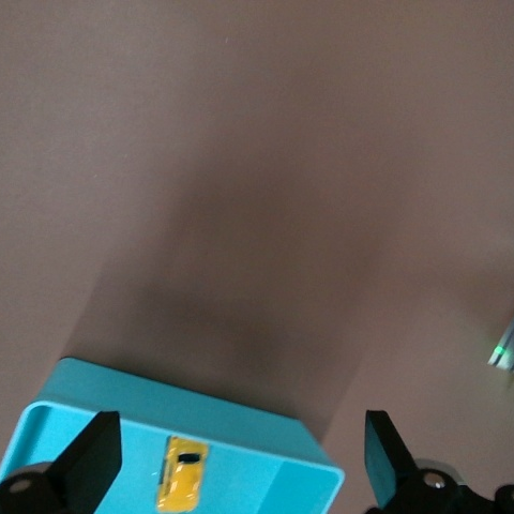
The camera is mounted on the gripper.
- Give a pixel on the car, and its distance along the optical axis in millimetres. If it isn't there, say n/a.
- <184, 474>, 456 mm
